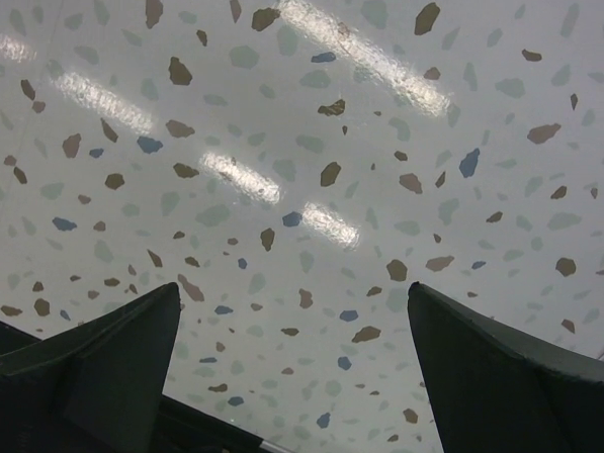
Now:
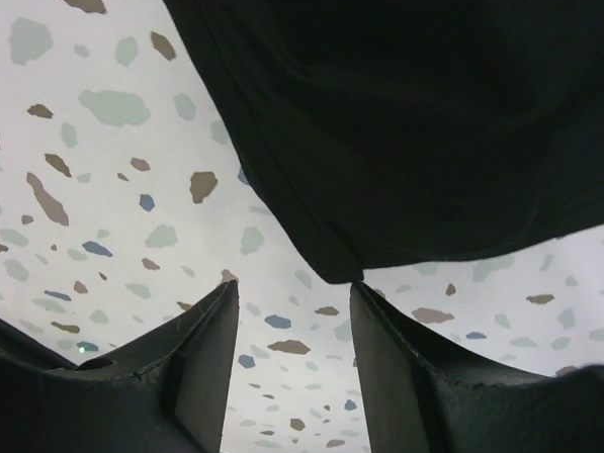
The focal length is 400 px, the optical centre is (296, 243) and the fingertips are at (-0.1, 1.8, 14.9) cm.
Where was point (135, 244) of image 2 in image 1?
[243, 295]
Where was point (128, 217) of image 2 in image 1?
[235, 278]
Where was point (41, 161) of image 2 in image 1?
[184, 264]
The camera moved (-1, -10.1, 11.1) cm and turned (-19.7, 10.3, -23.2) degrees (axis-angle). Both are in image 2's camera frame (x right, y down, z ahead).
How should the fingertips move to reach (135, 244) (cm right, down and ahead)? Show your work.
Match in image 1: (243, 295)
Lens distortion: small
Without the rotation = (243, 295) rotated by (19.7, -10.3, 23.2) degrees = (178, 116)
Parallax in y = 116 - 244 = -128 px
Pixels from centre = 116 - 243 = -127 px
Depth = (focal length * move down - pixels from centre * move ahead) / parallax = (400 * (-10.1) - (-127) * 11.1) / (-128) = (-4040 - (-1409.7)) / (-128) = -2630.3 / (-128) = 20.5 cm
Right of the camera = (x - centre x) * depth / focal length = (135 - 296) * 20.5 / 400 = -8.3 cm
Down from the camera = (y - centre y) * depth / focal length = (244 - 243) * 20.5 / 400 = 0.1 cm
Offset = (right, down, depth) - fingertips = (-8.3, 0.1, 20.5) - (-0.1, 1.8, 14.9) = (-8.2, -1.7, 5.6) cm
Between the fingers? no
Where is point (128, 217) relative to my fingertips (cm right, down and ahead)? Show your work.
Match in image 1: (235, 278)
Lens distortion: small
Without the rotation = (235, 278) rotated by (19.7, -10.3, 23.2) degrees = (175, 94)
Parallax in y = 94 - 217 = -123 px
Pixels from centre = 94 - 243 = -149 px
Depth = (focal length * move down - pixels from centre * move ahead) / parallax = (400 * (-10.1) - (-149) * 11.1) / (-123) = (-4040 - (-1653.9)) / (-123) = -2386.1 / (-123) = 19.4 cm
Right of the camera = (x - centre x) * depth / focal length = (128 - 296) * 19.4 / 400 = -8.1 cm
Down from the camera = (y - centre y) * depth / focal length = (217 - 243) * 19.4 / 400 = -1.3 cm
Offset = (right, down, depth) - fingertips = (-8.1, -1.3, 19.4) - (-0.1, 1.8, 14.9) = (-8.0, -3.1, 4.5) cm
Between the fingers? no
